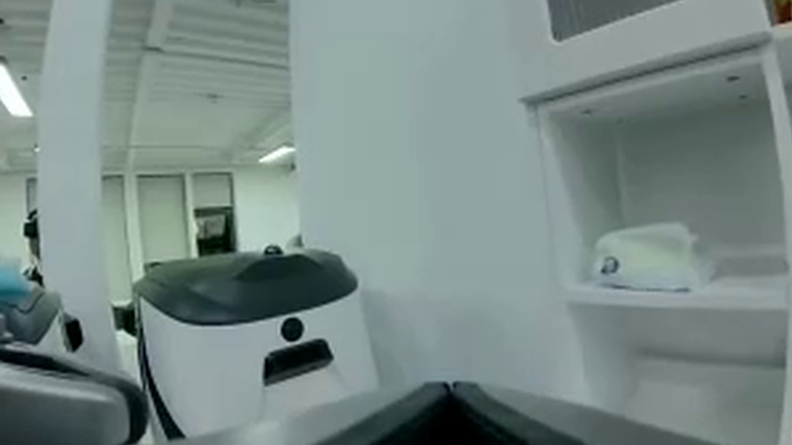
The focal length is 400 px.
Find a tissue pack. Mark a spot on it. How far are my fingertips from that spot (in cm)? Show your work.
Where the fingertips would meet: pixel (433, 381), depth ≈ 10.7 cm
Tissue pack: pixel (644, 258), depth ≈ 43.5 cm
Forward = object depth − fingertip depth = 43.5 − 10.7 = 32.8 cm
Right of the fingertips ≈ 22.4 cm
Down from the fingertips ≈ 2.2 cm
Straight-line distance = √(forward² + right² + down²) = √(32.8² + 22.4² + 2.2²) = 39.8 cm
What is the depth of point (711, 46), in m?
0.345
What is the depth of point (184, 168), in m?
4.571
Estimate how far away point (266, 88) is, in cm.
345.4
